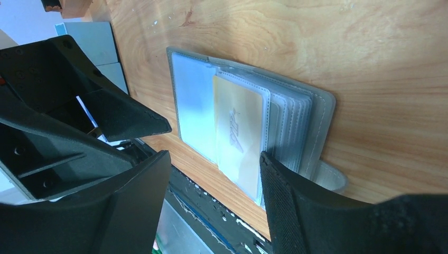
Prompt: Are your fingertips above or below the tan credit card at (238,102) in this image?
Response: below

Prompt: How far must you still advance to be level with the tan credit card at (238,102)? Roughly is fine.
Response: around 3 centimeters

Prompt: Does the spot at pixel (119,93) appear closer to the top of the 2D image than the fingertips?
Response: yes

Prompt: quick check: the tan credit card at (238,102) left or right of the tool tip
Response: right

